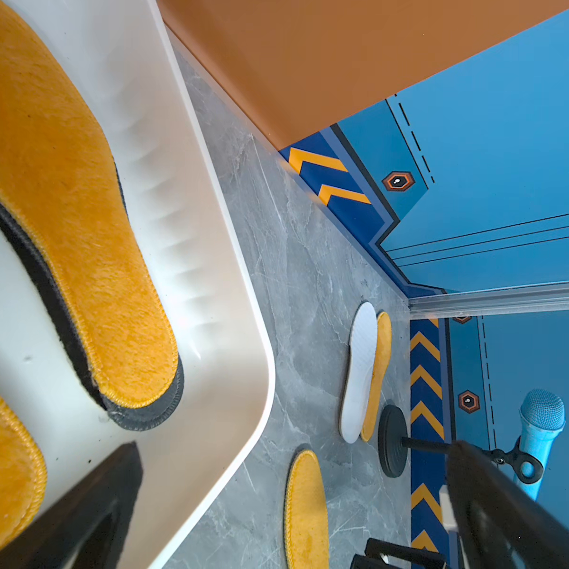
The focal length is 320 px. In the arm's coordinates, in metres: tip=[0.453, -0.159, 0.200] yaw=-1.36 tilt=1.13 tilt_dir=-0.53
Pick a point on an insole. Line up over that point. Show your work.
Insole: pixel (23, 135)
Going straight down, the gripper lands at: (58, 415)
Offset right in the picture: about -0.049 m
Offset up in the picture: about 0.141 m
Picture right, in the arm's axes = (cos(yaw), sin(yaw)) = (cos(-1.36), sin(-1.36)) = (0.209, -0.978)
Picture up, in the arm's axes = (-sin(yaw), cos(yaw)) = (0.978, 0.209)
Move = offset right * picture right + offset up * picture up = -0.049 * (0.209, -0.978) + 0.141 * (0.978, 0.209) = (0.128, 0.077) m
New position = tip + move = (0.453, -0.159) + (0.128, 0.077) = (0.581, -0.082) m
Length of the move = sqrt(0.128^2 + 0.077^2) = 0.149 m
Lined up already (within 0.02 m)? 0.149 >= 0.02, so no
